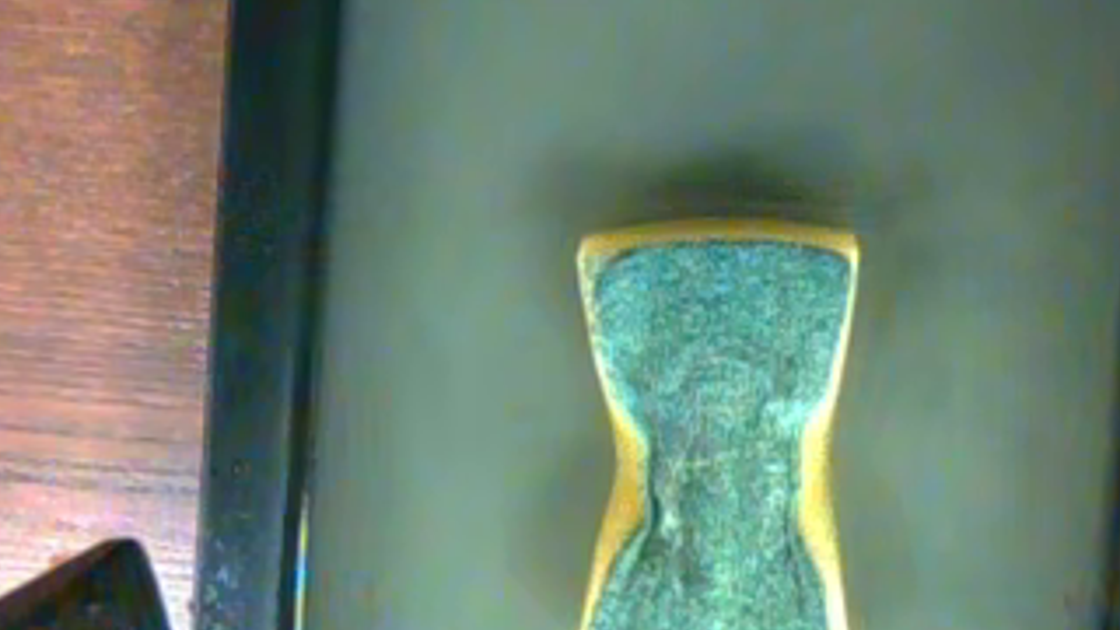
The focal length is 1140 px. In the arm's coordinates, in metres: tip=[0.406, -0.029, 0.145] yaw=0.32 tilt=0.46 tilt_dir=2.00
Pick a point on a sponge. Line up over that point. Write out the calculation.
Sponge: pixel (715, 295)
Spot straight below the gripper: (759, 371)
Offset right in the picture ~ -0.009 m
Offset up in the picture ~ 0.015 m
Picture right, in the arm's axes = (cos(yaw), sin(yaw)) = (cos(0.32), sin(0.32)) = (0.949, 0.315)
Picture up, in the arm's axes = (-sin(yaw), cos(yaw)) = (-0.315, 0.949)
Move = offset right * picture right + offset up * picture up = -0.009 * (0.949, 0.315) + 0.015 * (-0.315, 0.949) = (-0.013, 0.011) m
Target = tip + move = (0.406, -0.029) + (-0.013, 0.011) = (0.393, -0.018) m
Distance to move = sqrt((-0.013)**2 + 0.011**2) = 0.017 m
Lined up already (within 0.02 m)? 0.017 < 0.02, so yes
